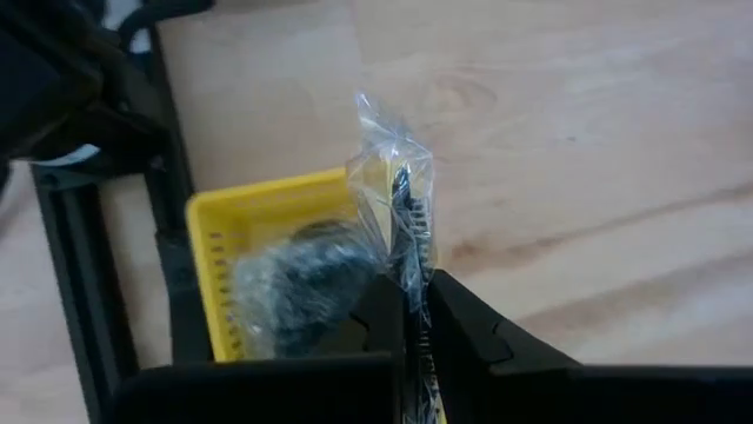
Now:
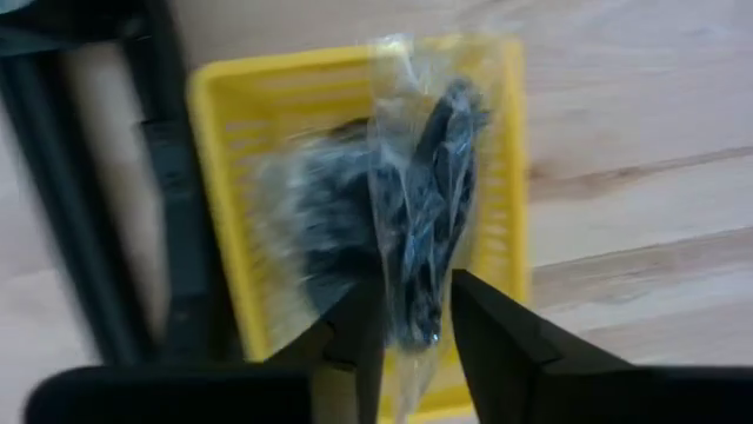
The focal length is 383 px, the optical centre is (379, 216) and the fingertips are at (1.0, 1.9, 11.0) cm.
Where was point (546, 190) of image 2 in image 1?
[485, 261]
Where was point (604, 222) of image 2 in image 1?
[534, 284]
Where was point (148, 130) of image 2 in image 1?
[161, 238]
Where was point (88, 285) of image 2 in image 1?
[100, 372]
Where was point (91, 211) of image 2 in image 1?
[108, 307]
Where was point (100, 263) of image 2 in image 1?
[112, 351]
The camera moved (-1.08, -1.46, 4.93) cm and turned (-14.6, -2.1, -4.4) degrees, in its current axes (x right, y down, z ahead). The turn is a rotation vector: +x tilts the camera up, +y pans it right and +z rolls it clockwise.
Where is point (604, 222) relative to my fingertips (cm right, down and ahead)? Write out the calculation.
In image 1: (534, 284)
Lens distortion: small
Corrected for the turn = (534, 284) rotated by (14.6, 2.1, 4.4) degrees = (546, 198)
Parallax in x = 546 − 604 = -58 px
Pixels from centre = 546 − 379 = 167 px
Depth = (focal length × move right − pixels from centre × move ahead) ÷ parallax = (383 × (-1.08) − 167 × 4.93) ÷ (-58) = (-413.64 − 823.31) ÷ (-58) = -1236.95 ÷ (-58) = 21.3 cm
Right of the camera = (x − centre x) × depth ÷ focal length = (604 − 379) × 21.3 ÷ 383 = 12.5 cm
Down from the camera = (y − centre y) × depth ÷ focal length = (222 − 216) × 21.3 ÷ 383 = 0.3 cm
From the fingertips = (right, down, depth) − fingertips = (12.5, 0.3, 21.3) − (1.0, 1.9, 11.0) = (11.5, -1.6, 10.3) cm
Between the fingers? no
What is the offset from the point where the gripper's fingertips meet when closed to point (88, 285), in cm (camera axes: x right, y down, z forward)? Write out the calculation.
In image 1: (100, 372)
Lens distortion: small
Corrected for the turn = (100, 372) rotated by (14.6, 2.1, 4.4) degrees = (130, 246)
Parallax in x = 130 − 88 = 42 px
Pixels from centre = 130 − 379 = -249 px
Depth = (focal length × move right − pixels from centre × move ahead) ÷ parallax = (383 × (-1.08) − (-249) × 4.93) ÷ 42 = (-413.64 − (-1227.57)) ÷ 42 = 813.93 ÷ 42 = 19.4 cm
Right of the camera ≈ -15.0 cm
Down from the camera ≈ 3.5 cm
From the fingertips = (right, down, depth) − fingertips = (-15.0, 3.5, 19.4) − (1.0, 1.9, 11.0) = (-16.0, 1.6, 8.4) cm
Between the fingers? no
